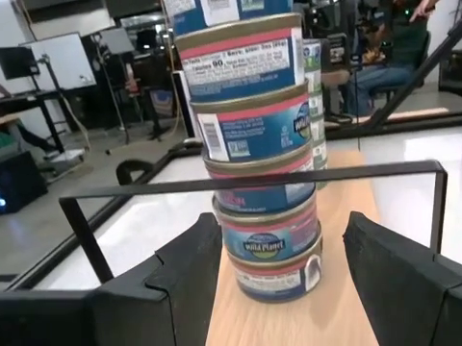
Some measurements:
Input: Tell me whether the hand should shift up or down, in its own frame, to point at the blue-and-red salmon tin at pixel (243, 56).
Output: Up.
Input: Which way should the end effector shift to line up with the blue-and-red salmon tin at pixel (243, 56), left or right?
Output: Left.
